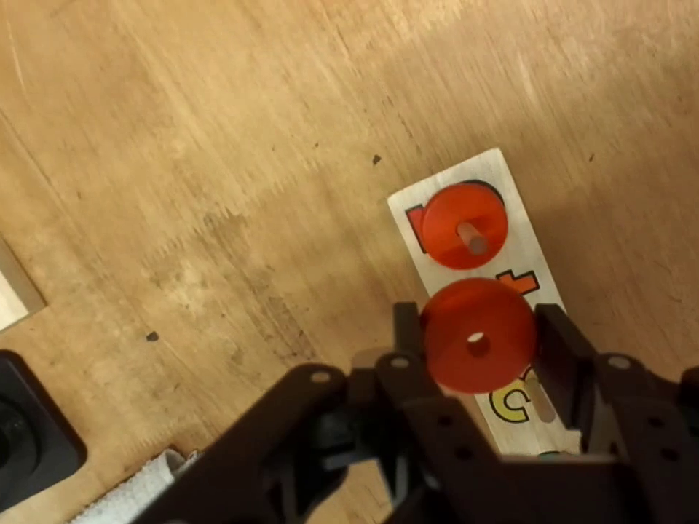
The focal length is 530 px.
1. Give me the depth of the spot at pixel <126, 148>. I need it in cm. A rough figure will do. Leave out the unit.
26
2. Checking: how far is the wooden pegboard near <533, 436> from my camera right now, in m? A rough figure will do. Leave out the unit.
0.26
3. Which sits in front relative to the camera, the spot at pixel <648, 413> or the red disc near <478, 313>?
spot at pixel <648, 413>
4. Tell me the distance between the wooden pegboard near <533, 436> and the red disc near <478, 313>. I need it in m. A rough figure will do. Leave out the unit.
0.13
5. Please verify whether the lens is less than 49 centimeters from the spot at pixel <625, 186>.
Yes.
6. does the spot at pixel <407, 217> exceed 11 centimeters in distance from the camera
Yes.
